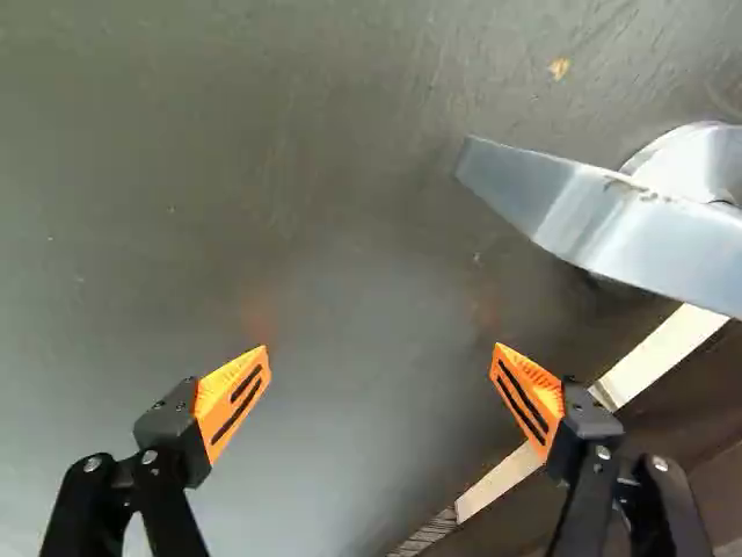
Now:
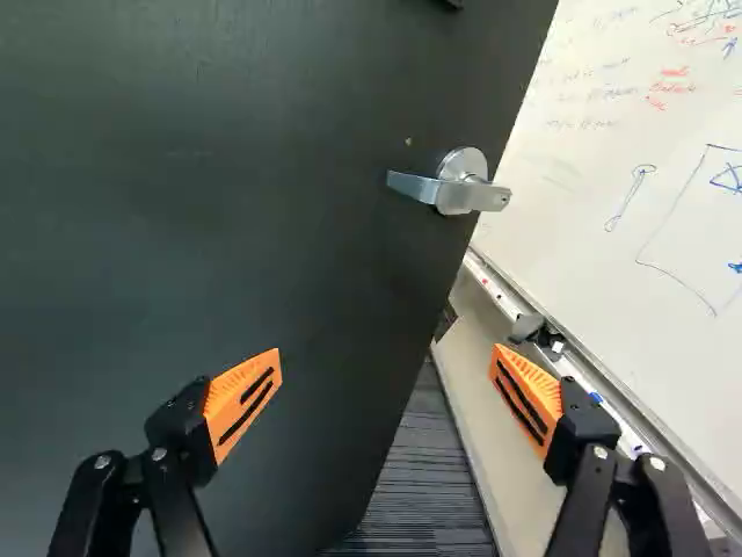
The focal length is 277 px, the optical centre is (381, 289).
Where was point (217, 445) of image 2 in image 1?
on the gripper
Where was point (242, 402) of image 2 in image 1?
on the gripper
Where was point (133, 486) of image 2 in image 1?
on the gripper
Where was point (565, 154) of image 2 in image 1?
hidden
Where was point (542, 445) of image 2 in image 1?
on the gripper
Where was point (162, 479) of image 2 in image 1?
on the gripper
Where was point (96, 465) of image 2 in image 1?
on the gripper
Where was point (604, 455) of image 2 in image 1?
on the gripper
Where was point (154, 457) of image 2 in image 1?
on the gripper
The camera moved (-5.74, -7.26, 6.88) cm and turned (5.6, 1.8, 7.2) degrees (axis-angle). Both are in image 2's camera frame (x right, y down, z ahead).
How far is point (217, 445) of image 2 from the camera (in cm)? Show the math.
Match in image 1: it moves with the camera, so can't triangulate
Estimated depth ≈ 11.9 cm
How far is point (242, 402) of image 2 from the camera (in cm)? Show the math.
Match in image 1: it moves with the camera, so can't triangulate
Estimated depth ≈ 14.0 cm
